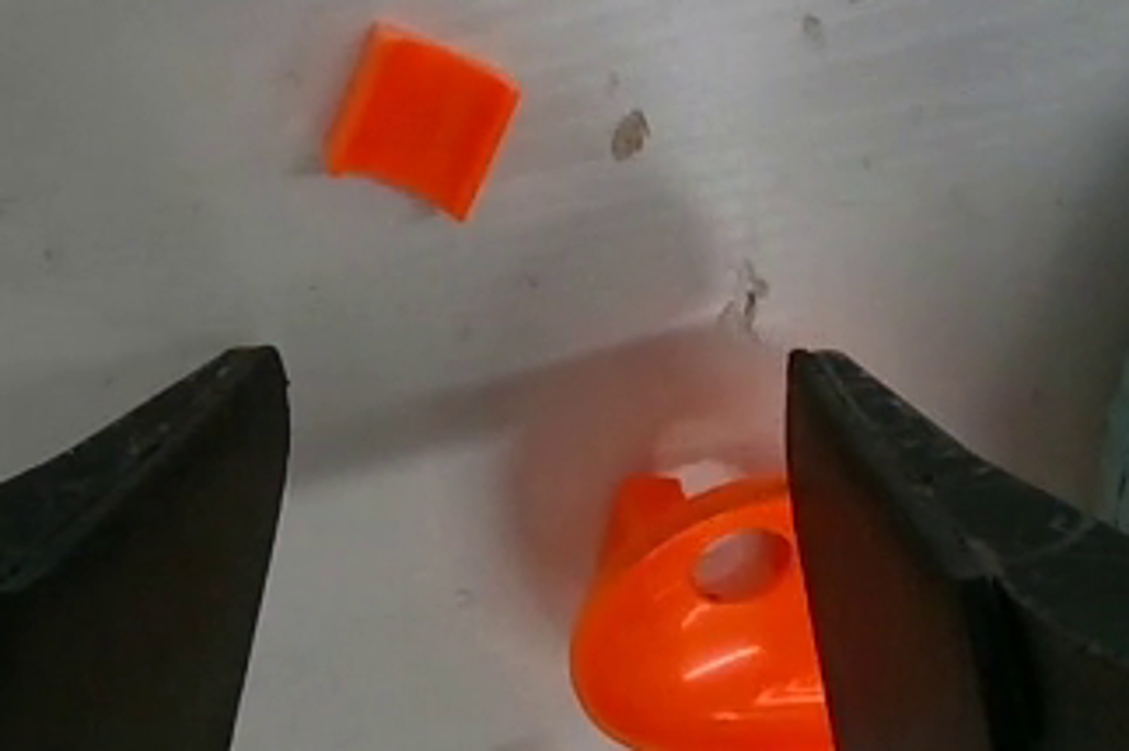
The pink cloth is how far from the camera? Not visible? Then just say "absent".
absent
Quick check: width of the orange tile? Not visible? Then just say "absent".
1.7 centimeters.
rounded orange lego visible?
Yes.
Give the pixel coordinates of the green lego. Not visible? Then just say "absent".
absent
